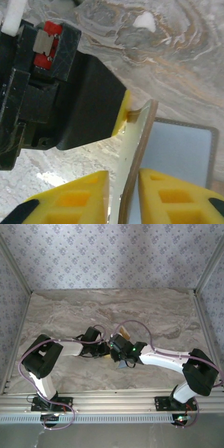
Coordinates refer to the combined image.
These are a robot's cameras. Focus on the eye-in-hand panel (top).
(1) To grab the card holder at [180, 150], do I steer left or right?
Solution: right
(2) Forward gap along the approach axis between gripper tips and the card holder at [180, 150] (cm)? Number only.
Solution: 5.9
